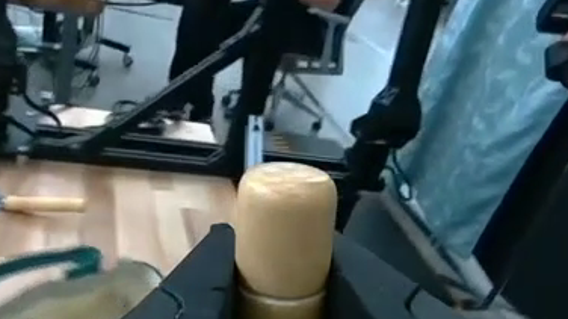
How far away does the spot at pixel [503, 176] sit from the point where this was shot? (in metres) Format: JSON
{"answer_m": 2.17}
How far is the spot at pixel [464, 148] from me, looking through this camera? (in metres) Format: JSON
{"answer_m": 2.31}
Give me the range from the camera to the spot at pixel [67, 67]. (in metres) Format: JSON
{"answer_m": 1.97}
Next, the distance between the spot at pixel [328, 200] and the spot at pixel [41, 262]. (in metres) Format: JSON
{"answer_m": 0.30}
